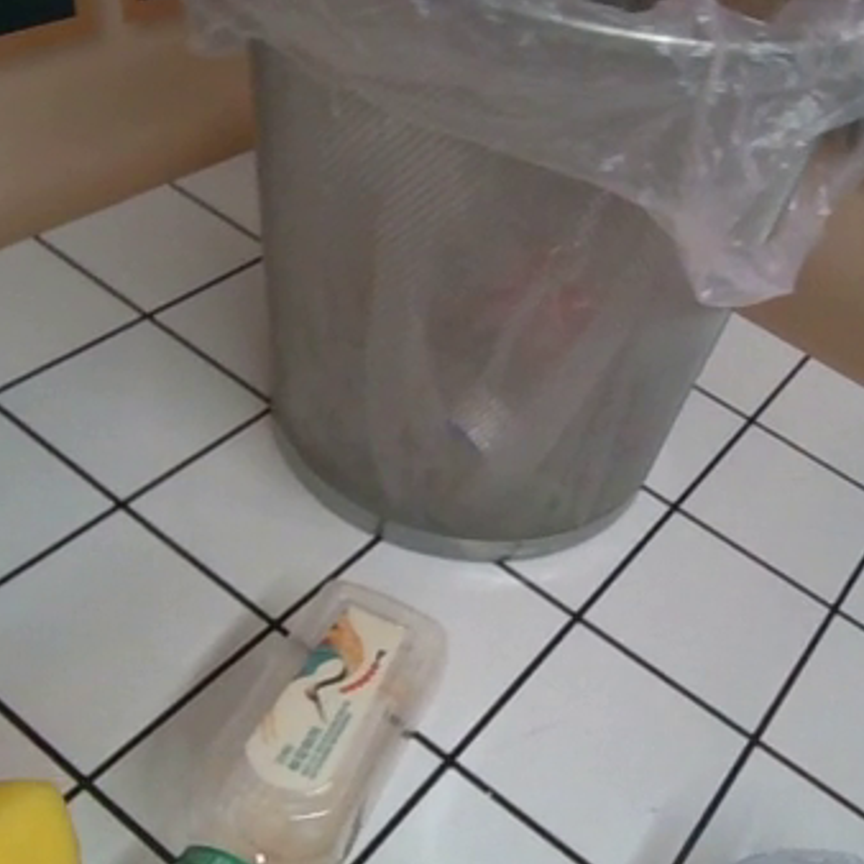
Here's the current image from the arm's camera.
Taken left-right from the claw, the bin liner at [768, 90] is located 6.0 centimeters to the right.
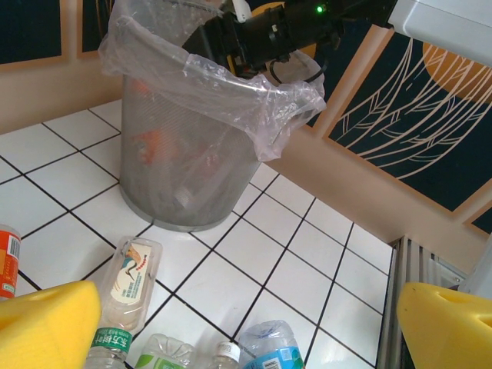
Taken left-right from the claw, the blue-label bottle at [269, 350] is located 2.6 centimeters to the right.
